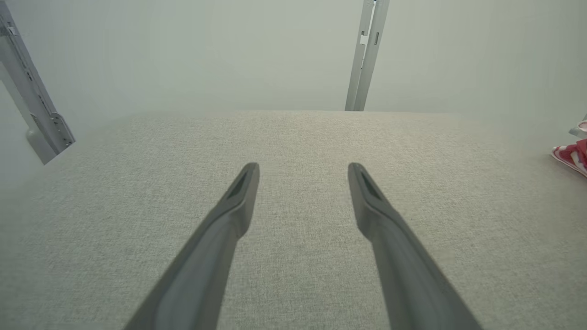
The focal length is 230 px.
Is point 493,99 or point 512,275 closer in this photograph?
point 512,275

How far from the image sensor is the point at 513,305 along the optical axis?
0.572 ft

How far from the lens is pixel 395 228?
0.230 ft

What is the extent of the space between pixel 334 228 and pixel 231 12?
64.3 centimetres

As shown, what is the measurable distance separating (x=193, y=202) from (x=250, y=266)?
0.096 m

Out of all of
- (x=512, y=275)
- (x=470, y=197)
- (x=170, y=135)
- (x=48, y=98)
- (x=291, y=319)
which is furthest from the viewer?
(x=48, y=98)

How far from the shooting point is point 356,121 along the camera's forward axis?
0.429 metres

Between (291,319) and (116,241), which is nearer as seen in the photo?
(291,319)

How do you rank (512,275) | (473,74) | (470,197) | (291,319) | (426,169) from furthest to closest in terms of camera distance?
(473,74)
(426,169)
(470,197)
(512,275)
(291,319)

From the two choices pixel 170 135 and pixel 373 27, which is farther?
pixel 373 27

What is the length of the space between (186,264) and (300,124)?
35.7cm

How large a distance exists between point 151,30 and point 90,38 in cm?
17.6

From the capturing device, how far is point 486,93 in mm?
820

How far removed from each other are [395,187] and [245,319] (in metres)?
0.209

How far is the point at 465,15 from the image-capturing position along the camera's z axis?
0.662 metres

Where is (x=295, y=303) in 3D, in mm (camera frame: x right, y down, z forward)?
(1, 111, 169)

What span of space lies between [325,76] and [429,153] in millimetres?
486

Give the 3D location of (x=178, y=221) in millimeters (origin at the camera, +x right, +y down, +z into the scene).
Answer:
(-113, 62, 218)

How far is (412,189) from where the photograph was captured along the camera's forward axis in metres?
0.268

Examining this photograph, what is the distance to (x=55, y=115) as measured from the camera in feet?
2.244

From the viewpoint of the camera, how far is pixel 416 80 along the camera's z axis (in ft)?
2.521

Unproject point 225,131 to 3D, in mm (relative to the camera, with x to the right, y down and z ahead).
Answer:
(-112, -44, 367)

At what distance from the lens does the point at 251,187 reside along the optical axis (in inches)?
3.56
